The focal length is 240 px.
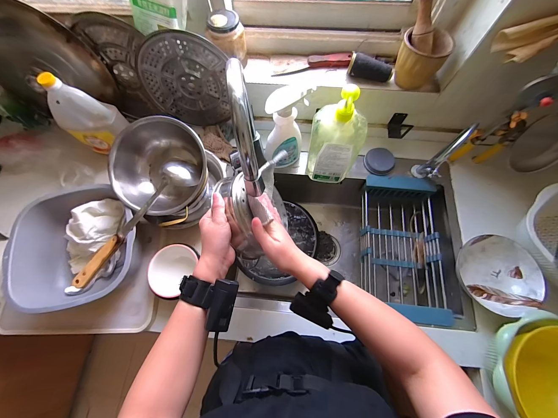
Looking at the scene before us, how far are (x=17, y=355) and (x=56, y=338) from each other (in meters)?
0.157

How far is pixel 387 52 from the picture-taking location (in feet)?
1.904

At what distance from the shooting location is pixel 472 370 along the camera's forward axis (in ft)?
1.772

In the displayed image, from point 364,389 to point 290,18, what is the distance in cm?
77.7

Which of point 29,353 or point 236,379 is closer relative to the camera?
point 236,379

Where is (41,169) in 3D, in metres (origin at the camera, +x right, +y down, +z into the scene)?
(-0.690, -0.113, 0.695)

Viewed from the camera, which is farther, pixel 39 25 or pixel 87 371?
pixel 87 371

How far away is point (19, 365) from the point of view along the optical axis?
876mm

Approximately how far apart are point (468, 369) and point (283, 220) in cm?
54.5

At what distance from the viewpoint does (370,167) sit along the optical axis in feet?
2.237

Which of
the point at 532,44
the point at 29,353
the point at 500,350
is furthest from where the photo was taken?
the point at 29,353

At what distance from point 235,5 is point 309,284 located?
67.2cm

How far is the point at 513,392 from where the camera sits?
16.91 inches

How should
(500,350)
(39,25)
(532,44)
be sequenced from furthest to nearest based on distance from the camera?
1. (39,25)
2. (500,350)
3. (532,44)

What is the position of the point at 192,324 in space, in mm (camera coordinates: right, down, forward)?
(-121, 160, 333)

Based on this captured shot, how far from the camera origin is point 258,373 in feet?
1.183

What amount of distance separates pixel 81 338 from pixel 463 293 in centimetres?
155.9

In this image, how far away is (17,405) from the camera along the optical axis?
2.858 ft

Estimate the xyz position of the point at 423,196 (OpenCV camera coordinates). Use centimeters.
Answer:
(41.9, -3.5, 69.4)

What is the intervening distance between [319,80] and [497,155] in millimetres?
488

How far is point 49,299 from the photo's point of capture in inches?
20.75

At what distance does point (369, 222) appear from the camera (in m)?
0.718

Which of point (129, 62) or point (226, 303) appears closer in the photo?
point (226, 303)
